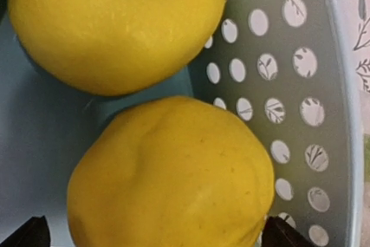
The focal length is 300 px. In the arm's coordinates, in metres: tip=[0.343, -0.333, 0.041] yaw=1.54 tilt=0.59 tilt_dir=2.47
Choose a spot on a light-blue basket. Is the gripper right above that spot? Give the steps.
Light-blue basket: at (288, 54)
Spot straight below the gripper: (155, 235)
Offset right in the picture ≈ 0.033 m
Offset up in the picture ≈ 0.061 m
Picture right, in the arm's axes = (cos(yaw), sin(yaw)) = (cos(1.54), sin(1.54)) = (0.031, 1.000)
Picture up, in the arm's axes = (-sin(yaw), cos(yaw)) = (-1.000, 0.031)
Move = offset right × picture right + offset up × picture up = 0.033 × (0.031, 1.000) + 0.061 × (-1.000, 0.031) = (-0.060, 0.035) m
Target = tip + move = (0.343, -0.333) + (-0.060, 0.035) = (0.283, -0.298) m
Length of the move = √((-0.060)² + 0.035²) = 0.069 m
Lined up (within 0.02 m)? 0.069 ≥ 0.02, so no
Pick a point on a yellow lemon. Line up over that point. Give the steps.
Yellow lemon: at (171, 177)
Spot straight below the gripper: (155, 235)
Offset right in the picture ≈ -0.003 m
Offset up in the picture ≈ 0.028 m
Picture right, in the arm's axes = (cos(yaw), sin(yaw)) = (cos(1.54), sin(1.54)) = (0.031, 1.000)
Picture up, in the arm's axes = (-sin(yaw), cos(yaw)) = (-1.000, 0.031)
Move = offset right × picture right + offset up × picture up = -0.003 × (0.031, 1.000) + 0.028 × (-1.000, 0.031) = (-0.028, -0.002) m
Target = tip + move = (0.343, -0.333) + (-0.028, -0.002) = (0.315, -0.335) m
Length of the move = √((-0.028)² + (-0.002)²) = 0.028 m
Lined up before moving (within 0.02 m)? 0.028 ≥ 0.02, so no
